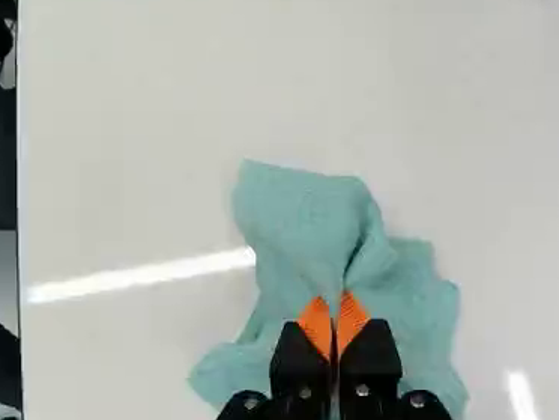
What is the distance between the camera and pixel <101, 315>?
276 millimeters
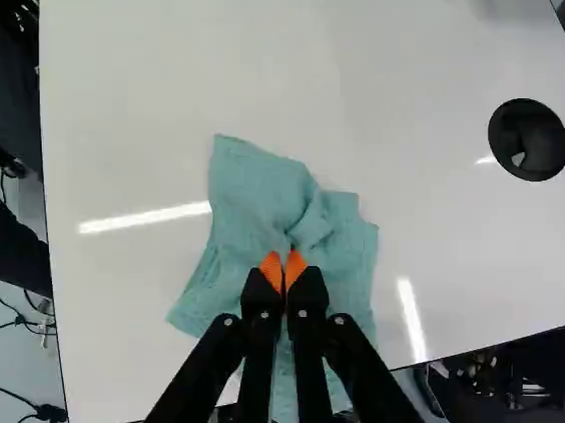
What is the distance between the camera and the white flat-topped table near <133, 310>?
221 millimeters
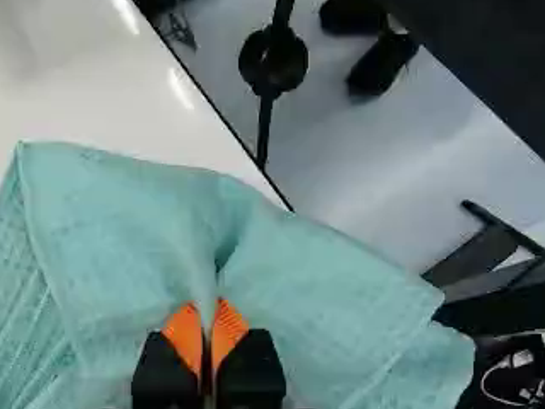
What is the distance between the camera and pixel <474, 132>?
1258 millimeters
